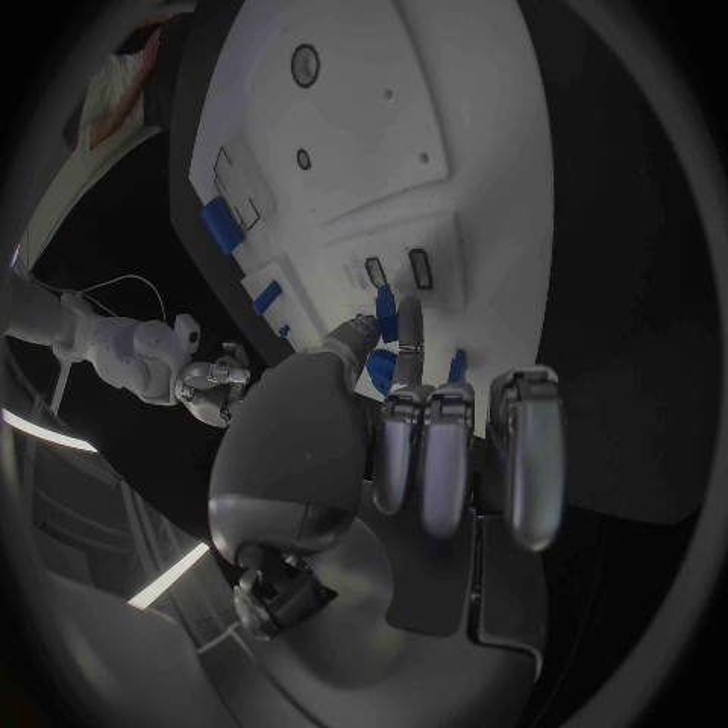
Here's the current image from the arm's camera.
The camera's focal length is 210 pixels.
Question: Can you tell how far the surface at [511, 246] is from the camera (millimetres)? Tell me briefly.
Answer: The range from the camera to the surface at [511, 246] is 87 millimetres.

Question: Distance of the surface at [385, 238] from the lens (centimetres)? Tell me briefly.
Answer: The z-distance from the camera to the surface at [385, 238] is 12.3 centimetres.

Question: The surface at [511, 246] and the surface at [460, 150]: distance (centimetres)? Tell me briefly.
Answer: Going straight from the surface at [511, 246] to the surface at [460, 150] covers 4.8 centimetres.

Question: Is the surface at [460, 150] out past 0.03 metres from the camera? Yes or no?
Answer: Yes

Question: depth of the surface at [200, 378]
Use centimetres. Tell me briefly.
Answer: The surface at [200, 378] sits 25.2 centimetres from the camera.

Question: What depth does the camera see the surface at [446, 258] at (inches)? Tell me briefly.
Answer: The depth of the surface at [446, 258] is 4.3 inches.

